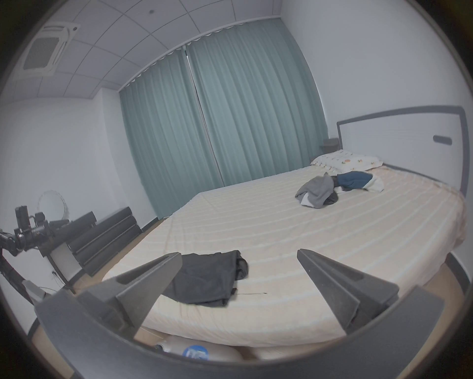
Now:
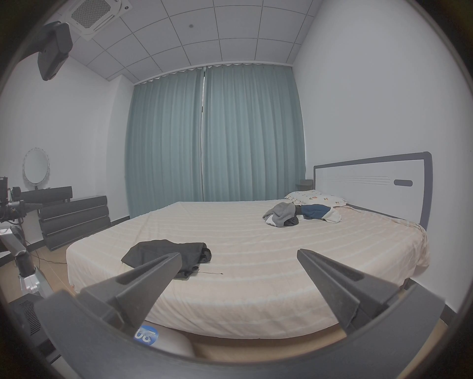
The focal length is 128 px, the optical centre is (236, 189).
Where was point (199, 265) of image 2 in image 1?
[237, 284]
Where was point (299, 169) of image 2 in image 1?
[320, 128]
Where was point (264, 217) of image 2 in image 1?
[297, 197]
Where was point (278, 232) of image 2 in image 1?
[319, 217]
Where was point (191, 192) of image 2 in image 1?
[210, 180]
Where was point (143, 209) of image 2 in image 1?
[168, 208]
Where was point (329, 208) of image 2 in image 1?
[370, 175]
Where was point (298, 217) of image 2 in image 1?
[337, 190]
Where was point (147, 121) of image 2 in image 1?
[145, 121]
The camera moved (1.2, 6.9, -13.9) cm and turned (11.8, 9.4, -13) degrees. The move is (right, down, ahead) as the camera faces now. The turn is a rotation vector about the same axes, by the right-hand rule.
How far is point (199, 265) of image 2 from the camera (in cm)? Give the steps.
In image 1: (237, 284)
Lens distortion: too large to triangulate
Estimated depth ≈ 40.6 cm
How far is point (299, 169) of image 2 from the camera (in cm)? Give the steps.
In image 1: (320, 128)
Lens distortion: too large to triangulate
Estimated depth ≈ 194.3 cm
